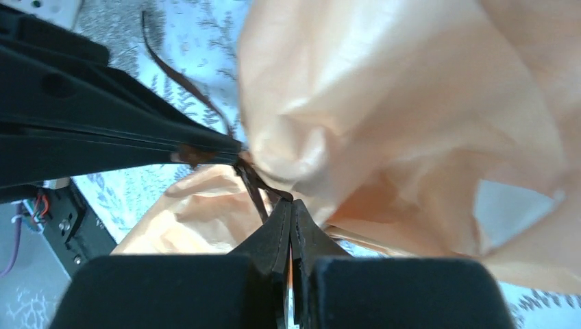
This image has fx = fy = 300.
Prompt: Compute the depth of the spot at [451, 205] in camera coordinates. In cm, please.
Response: Maybe 14 centimeters.

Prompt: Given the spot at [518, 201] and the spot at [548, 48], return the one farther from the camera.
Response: The more distant is the spot at [548, 48].

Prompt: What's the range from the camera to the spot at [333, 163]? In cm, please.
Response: Estimated at 15 centimeters.

